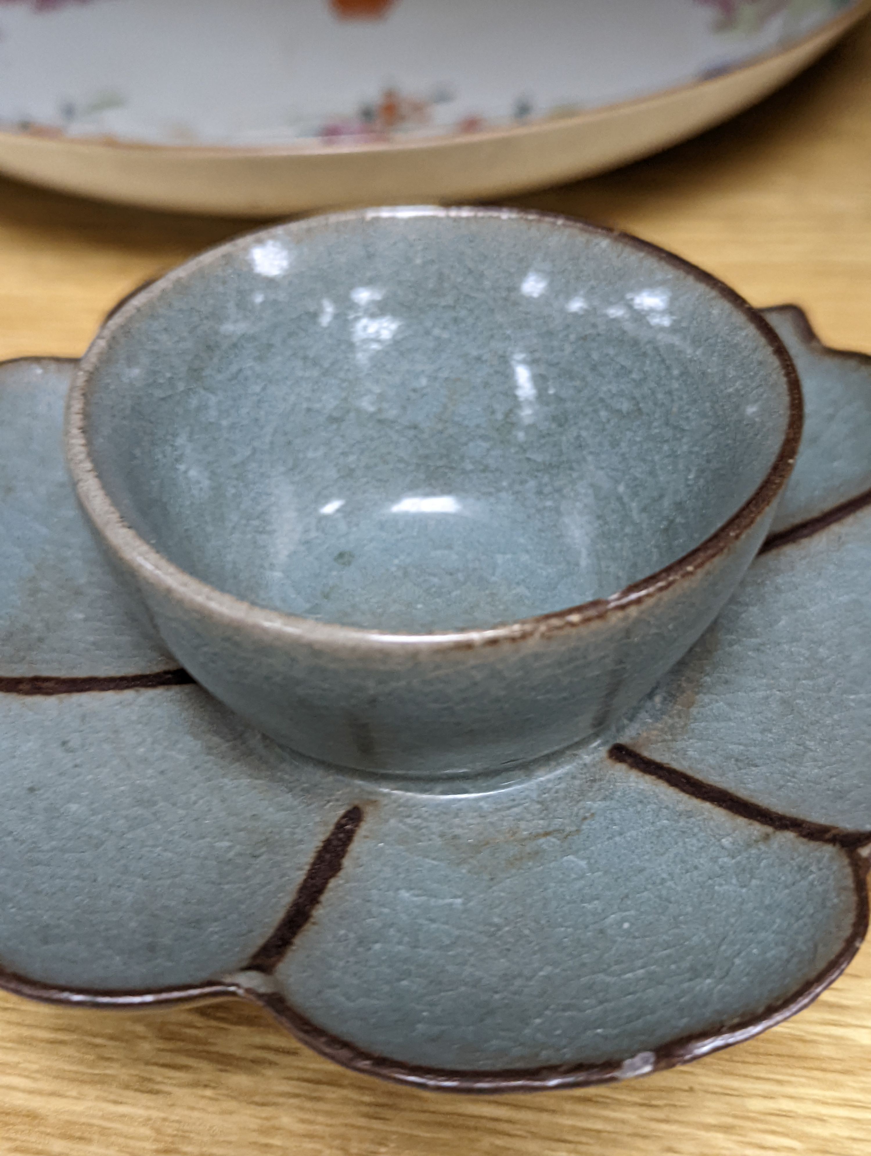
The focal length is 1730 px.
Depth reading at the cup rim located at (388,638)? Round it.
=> 16 centimetres
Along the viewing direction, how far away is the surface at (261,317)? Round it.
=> 22 centimetres
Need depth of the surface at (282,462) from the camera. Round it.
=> 23 centimetres
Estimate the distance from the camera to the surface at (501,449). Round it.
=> 24 centimetres
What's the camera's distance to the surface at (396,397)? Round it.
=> 24 centimetres
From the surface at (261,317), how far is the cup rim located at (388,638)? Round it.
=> 7 centimetres
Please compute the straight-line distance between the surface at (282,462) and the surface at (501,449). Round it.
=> 3 centimetres
